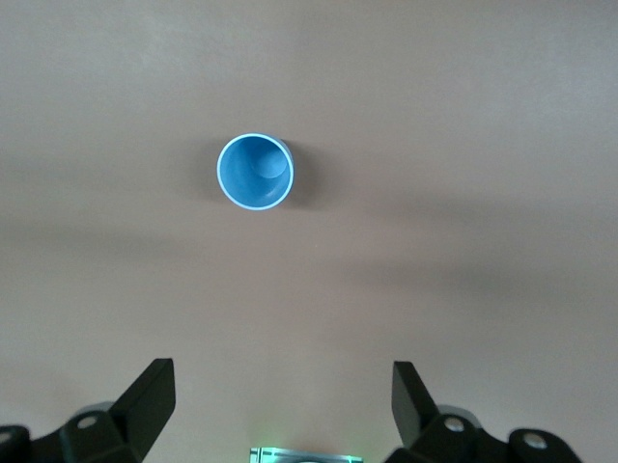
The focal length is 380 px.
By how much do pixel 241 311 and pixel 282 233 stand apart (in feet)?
0.44

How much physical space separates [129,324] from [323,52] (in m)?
0.47

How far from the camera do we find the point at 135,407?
0.380ft

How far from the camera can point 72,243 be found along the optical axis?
52.1cm

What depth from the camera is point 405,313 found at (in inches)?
21.34

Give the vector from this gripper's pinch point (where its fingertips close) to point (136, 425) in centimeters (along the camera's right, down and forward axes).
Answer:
(-4.5, 0.1, -4.7)

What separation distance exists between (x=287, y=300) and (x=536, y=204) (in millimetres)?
361

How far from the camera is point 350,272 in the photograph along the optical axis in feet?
1.72

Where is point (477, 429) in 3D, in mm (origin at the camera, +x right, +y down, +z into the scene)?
(46, 54, 102)

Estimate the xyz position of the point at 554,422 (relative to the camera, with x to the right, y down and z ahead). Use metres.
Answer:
(0.391, 0.306, 0.595)

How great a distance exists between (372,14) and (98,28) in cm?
32.0

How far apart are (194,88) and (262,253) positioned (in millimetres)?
228

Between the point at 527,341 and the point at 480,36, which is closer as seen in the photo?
the point at 480,36

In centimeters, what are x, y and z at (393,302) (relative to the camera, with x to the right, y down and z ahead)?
(11.8, 10.0, 53.7)

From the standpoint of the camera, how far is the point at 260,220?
0.50 metres

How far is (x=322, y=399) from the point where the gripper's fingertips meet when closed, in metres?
0.48

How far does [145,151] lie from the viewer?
1.573 ft

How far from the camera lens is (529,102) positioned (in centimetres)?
44.9

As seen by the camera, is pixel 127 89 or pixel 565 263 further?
pixel 565 263

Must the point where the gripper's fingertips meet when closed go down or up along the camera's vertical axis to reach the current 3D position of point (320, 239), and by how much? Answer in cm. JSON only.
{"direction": "up", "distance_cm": 5.1}

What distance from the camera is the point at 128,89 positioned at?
456 mm

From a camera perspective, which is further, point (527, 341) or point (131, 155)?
point (527, 341)

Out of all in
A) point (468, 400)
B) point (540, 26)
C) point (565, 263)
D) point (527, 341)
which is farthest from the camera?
point (468, 400)

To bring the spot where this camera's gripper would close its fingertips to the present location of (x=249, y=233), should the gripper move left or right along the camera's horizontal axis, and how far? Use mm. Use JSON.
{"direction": "left", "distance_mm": 73}

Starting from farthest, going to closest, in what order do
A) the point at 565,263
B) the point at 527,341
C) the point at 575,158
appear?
the point at 527,341
the point at 565,263
the point at 575,158

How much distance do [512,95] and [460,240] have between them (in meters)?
0.19

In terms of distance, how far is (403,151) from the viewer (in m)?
0.47
